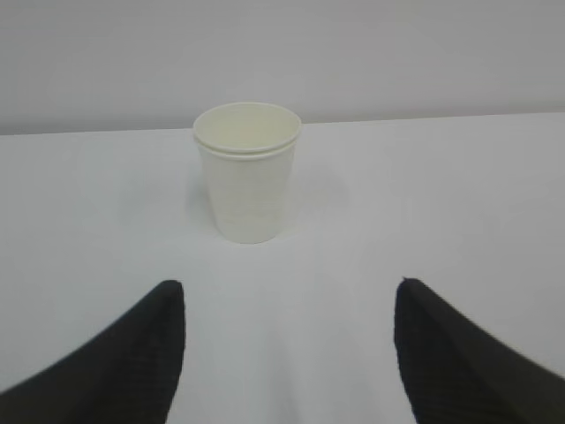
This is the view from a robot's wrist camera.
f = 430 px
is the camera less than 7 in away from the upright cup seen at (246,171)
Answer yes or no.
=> no
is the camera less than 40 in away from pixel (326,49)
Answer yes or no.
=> yes
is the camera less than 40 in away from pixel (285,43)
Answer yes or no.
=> yes
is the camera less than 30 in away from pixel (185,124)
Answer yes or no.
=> yes
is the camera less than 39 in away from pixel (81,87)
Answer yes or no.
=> yes
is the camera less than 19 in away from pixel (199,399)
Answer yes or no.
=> yes
